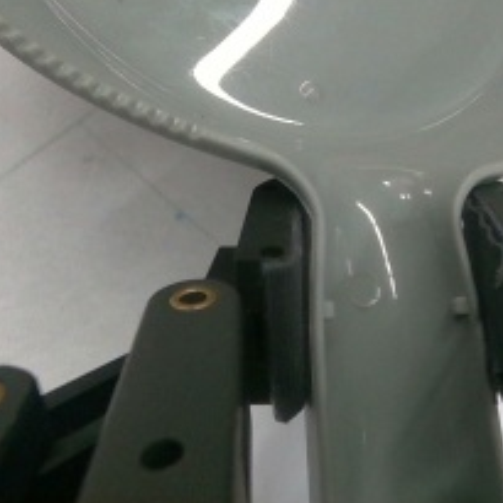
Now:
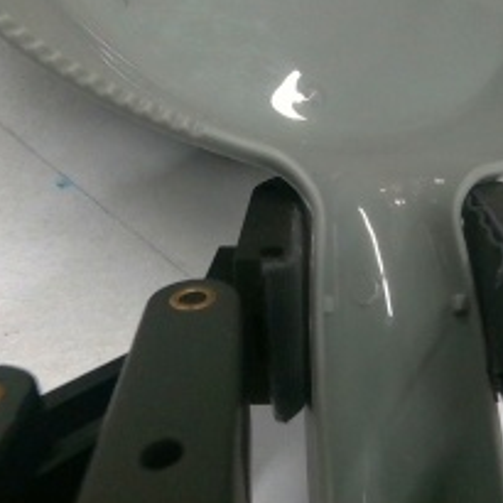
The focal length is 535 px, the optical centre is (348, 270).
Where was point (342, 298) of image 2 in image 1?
moved
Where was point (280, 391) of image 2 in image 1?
on the gripper
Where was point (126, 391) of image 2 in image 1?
on the gripper
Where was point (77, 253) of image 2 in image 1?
[187, 264]
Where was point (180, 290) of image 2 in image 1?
on the gripper
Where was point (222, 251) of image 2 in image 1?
on the gripper
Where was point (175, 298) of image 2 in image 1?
on the gripper
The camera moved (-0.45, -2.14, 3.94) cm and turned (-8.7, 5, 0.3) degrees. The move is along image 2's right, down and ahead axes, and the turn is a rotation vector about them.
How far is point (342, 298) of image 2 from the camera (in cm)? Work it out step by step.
In image 1: it moved, so can't triangulate
Depth ≈ 9.0 cm
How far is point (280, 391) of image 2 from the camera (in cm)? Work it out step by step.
In image 1: it moves with the camera, so can't triangulate
Depth ≈ 8.5 cm
